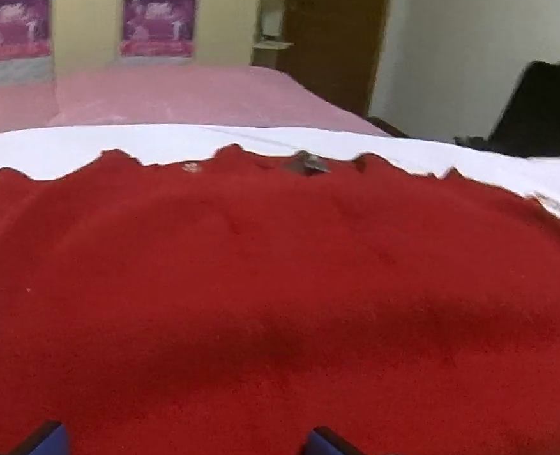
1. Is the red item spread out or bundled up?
Spread out, with a wavy far edge
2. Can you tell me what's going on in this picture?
A large red piece of fabric is spread over a white surface in a room, with a pink-covered surface, pink and purple posters, a brown door and a dark object at the right behind it.
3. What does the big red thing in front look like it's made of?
It looks like a soft, fuzzy fabric, perhaps a knit or fleece.
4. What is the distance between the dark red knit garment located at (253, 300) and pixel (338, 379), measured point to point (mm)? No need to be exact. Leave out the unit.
45
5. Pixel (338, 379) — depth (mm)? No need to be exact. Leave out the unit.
173
